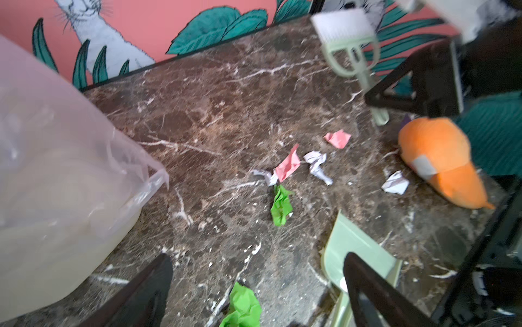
If the camera swivels sideways, in which direction, left or right, is the pale-green plastic dustpan lost before it is ever centred?
Left.
Is the pale-green plastic dustpan closest to the left or right edge of the photo?
Right.
